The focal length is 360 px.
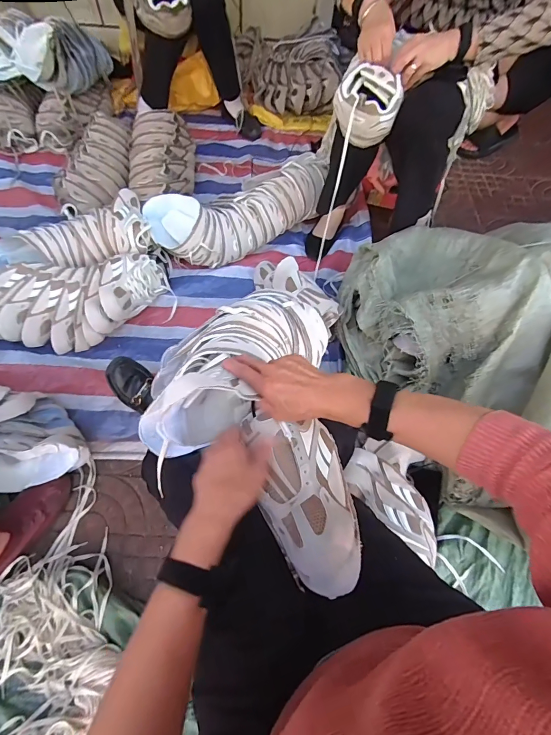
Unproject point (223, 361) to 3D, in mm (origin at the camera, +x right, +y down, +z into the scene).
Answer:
(-75, -9, 511)

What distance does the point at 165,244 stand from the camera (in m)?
1.042

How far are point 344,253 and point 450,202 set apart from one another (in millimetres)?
525

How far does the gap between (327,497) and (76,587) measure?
56.5 cm

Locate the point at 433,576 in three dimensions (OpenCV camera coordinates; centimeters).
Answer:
(20.7, 27.5, 48.3)

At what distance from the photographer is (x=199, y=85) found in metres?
1.324

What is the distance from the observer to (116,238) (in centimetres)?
97.6

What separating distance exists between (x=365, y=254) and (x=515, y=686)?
0.884 metres

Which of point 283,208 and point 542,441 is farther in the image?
point 283,208

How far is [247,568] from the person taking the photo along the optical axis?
1.495 ft

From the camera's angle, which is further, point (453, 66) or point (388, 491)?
point (453, 66)

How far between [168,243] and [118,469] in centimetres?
64.3

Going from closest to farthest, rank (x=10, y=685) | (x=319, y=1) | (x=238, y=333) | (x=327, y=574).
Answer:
(x=327, y=574), (x=238, y=333), (x=10, y=685), (x=319, y=1)

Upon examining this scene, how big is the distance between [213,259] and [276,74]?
0.888 m

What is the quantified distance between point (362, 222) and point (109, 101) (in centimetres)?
108.9

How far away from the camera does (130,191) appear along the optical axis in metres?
1.051

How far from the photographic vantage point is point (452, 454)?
376 millimetres

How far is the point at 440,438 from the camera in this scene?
14.81 inches

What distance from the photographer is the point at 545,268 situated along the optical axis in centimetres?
75.2

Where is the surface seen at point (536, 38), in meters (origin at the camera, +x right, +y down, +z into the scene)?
(0.526, -0.666, 0.731)

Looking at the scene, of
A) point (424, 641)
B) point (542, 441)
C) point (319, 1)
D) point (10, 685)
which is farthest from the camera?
point (319, 1)

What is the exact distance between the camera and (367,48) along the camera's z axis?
2.529 ft

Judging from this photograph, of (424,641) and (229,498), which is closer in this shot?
(424,641)
